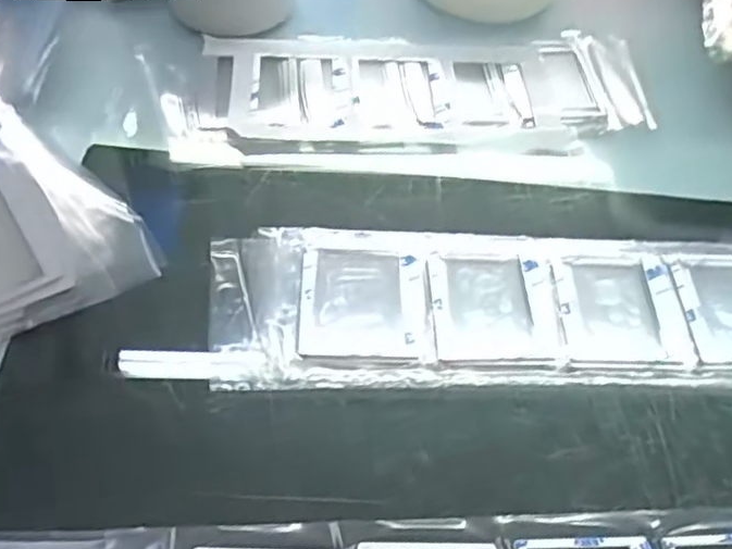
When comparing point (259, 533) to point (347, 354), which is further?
point (347, 354)

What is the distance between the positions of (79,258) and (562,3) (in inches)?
15.56

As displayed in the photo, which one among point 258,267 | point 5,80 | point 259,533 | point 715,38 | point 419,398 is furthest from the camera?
point 715,38

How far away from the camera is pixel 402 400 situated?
328 mm

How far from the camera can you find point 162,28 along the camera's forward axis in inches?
18.51

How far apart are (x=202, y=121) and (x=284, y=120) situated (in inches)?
1.95

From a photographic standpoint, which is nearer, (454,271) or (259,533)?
(259,533)

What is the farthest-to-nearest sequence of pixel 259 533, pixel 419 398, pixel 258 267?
pixel 258 267
pixel 419 398
pixel 259 533

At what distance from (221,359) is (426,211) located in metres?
0.142

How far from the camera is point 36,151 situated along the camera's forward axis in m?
0.371

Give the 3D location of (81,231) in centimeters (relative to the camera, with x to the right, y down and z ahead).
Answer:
(-14.5, -2.2, 35.7)

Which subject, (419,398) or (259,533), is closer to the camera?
(259,533)

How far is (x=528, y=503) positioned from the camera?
305 millimetres

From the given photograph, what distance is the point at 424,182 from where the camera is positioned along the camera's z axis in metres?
0.412

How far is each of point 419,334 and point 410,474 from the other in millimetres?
68

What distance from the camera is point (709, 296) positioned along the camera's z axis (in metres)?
0.366

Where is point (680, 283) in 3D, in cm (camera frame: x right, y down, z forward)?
(16.8, 0.5, 36.9)

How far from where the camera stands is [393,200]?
1.316 feet

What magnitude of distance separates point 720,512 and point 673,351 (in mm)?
78

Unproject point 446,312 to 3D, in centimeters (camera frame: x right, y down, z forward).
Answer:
(4.1, 1.9, 35.2)

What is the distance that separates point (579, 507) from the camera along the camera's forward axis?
0.998 feet

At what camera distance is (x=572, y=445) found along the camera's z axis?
0.321 metres

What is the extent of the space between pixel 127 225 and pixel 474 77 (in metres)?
0.239
